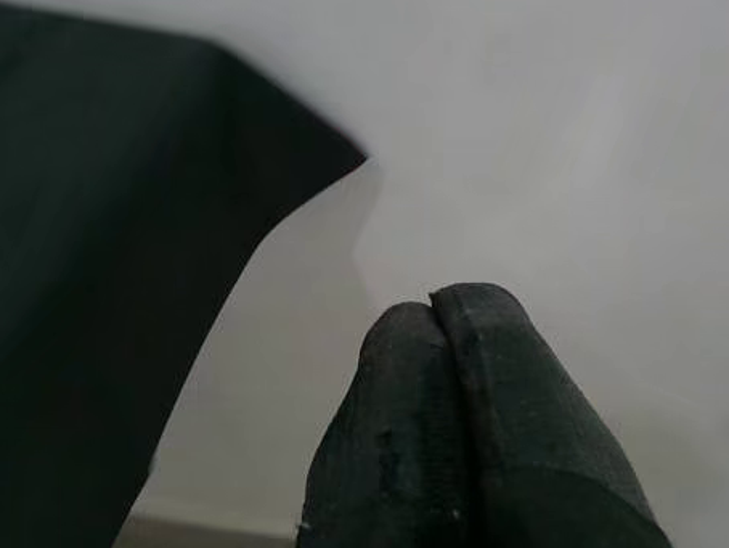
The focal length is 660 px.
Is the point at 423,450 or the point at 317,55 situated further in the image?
the point at 317,55

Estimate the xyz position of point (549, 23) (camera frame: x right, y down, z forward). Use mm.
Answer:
(97, -132, 335)

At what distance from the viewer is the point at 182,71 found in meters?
0.31

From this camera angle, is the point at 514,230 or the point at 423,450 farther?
the point at 514,230

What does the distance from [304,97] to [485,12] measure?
0.11 metres

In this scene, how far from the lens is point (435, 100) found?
0.37 m

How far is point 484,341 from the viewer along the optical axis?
0.08 meters

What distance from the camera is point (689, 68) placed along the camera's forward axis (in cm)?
34.3

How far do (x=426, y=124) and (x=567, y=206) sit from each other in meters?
0.11

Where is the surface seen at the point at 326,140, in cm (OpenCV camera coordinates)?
(-2.1, -7.6, 37.4)

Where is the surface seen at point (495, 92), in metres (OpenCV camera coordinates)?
(0.074, -0.102, 0.362)

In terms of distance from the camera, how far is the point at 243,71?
13.11 inches

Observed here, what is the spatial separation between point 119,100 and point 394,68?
14.7cm

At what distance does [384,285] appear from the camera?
460 millimetres

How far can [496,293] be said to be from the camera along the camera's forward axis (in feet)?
0.29

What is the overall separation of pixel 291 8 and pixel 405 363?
0.31m

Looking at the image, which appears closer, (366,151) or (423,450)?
(423,450)

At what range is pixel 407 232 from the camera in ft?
1.41

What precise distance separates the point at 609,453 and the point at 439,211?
359 millimetres

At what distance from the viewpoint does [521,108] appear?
0.37 metres

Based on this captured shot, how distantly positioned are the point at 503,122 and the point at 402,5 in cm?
8.8
